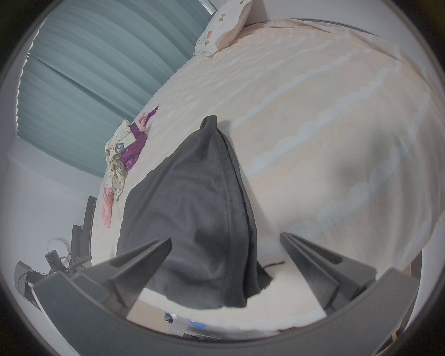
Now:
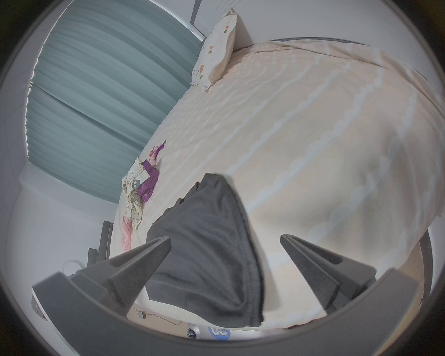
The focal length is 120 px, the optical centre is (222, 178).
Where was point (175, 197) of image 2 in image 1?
[162, 158]
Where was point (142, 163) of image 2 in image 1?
[130, 126]
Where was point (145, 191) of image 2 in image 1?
[129, 156]
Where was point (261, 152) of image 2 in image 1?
[278, 101]
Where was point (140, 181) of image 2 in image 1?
[124, 145]
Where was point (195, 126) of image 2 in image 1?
[194, 86]
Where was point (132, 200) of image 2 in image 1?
[114, 167]
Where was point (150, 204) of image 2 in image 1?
[133, 171]
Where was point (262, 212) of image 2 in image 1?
[281, 166]
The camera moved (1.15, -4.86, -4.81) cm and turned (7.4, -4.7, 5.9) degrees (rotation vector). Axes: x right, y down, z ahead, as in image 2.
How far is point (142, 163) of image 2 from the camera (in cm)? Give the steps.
Match in image 1: (130, 126)
Lens distortion: too large to triangulate
Depth by eye ~ 45.5 cm
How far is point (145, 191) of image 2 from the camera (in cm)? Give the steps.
Match in image 1: (129, 156)
Lens distortion: too large to triangulate
Depth by eye ~ 45.7 cm
